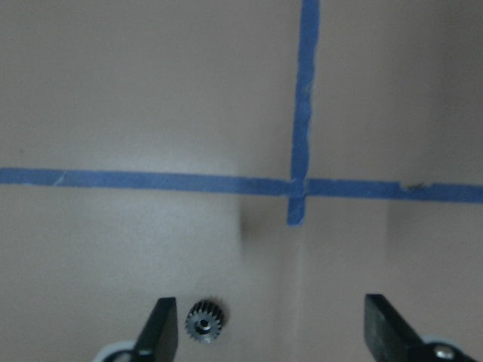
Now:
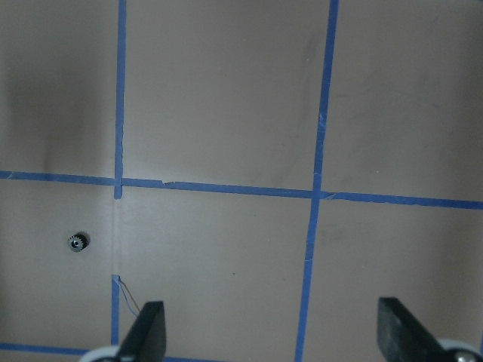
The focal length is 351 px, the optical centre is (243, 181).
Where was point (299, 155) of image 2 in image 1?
out of view
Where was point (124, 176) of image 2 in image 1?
[311, 174]
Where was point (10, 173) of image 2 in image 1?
[62, 174]
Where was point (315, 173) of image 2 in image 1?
out of view
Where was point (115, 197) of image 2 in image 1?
[290, 221]
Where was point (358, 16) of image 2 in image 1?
out of view
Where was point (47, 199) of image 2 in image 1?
[140, 227]
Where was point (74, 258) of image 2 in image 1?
[195, 347]
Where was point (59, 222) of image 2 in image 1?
[164, 276]
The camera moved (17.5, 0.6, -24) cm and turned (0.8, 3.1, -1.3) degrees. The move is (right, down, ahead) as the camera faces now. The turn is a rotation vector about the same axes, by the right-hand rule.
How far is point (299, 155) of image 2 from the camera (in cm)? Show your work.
Match in image 1: out of view, so can't triangulate
Estimated depth ≈ 42.5 cm
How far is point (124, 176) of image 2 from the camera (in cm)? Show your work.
Match in image 1: (311, 174)
Lens distortion: small
With the camera's turn undone = (311, 174) rotated by (-0.8, -3.1, 1.3) degrees = (292, 180)
Disparity in x = 292 - 124 = 168 px
Pixels from centre = 292 - 243 = 49 px
Depth = (focal length * move right - pixels from centre * move ahead) / disparity = (351 * 17.5 - 49 * (-24)) / 168 = (6142.5 - (-1176)) / 168 = 7318.5 / 168 = 43.6 cm
